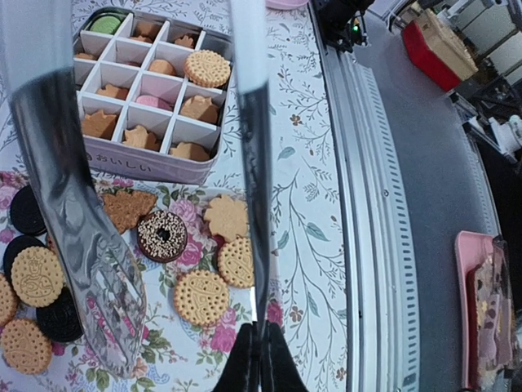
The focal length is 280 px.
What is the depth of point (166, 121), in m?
0.234
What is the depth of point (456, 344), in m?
0.332
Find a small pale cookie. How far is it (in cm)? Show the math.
Location: (225, 214)
Opposite edges: (225, 195), (225, 240)
Size in pixels = 240 - 195 = 45 px
Actual size ≈ 4.2 cm
Depth = focal length * actual size / size in pixels = 280 * 4.2 / 45 = 26.1 cm
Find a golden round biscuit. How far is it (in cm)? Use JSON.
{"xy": [37, 273], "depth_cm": 16.2}
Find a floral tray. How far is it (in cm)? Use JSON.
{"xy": [183, 355], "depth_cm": 20.4}
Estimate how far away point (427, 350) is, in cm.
30.6
